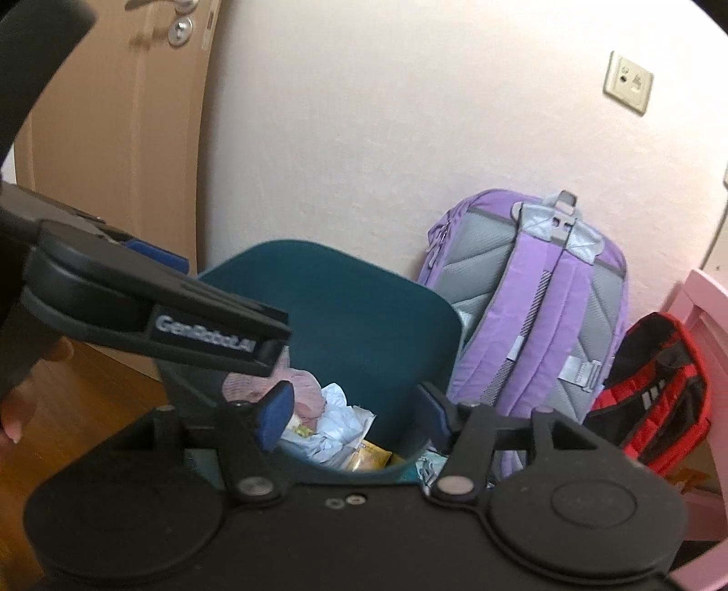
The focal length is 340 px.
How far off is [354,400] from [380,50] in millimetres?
547

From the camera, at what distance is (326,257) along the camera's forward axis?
36.2 centimetres

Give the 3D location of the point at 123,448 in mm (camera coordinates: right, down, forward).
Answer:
(-58, 34, 63)

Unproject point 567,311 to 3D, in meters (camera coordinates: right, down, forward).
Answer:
(0.279, 0.003, 0.393)

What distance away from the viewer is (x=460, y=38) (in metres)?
0.388

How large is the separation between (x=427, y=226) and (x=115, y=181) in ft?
2.151

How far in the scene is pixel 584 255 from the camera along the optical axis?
39.2cm

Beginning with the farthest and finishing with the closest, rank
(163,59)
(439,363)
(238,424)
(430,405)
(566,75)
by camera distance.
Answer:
(163,59)
(566,75)
(439,363)
(430,405)
(238,424)

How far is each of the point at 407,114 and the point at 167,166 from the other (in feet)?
1.459

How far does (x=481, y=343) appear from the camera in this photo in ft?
1.340

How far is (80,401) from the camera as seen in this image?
746mm

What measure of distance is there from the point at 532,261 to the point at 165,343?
0.434 m

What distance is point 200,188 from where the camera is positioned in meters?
0.702

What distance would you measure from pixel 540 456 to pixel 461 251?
0.420 metres

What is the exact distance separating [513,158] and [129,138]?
0.707 meters

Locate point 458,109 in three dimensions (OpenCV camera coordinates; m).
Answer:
(0.158, -0.317, 0.454)

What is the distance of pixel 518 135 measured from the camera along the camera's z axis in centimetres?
43.9

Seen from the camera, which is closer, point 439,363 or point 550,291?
point 439,363

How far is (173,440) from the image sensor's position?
0.227 feet

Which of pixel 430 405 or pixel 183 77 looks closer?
pixel 430 405

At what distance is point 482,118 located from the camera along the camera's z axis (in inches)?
17.64

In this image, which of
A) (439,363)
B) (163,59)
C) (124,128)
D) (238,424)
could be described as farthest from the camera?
(124,128)

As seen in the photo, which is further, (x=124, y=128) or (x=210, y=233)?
(x=210, y=233)
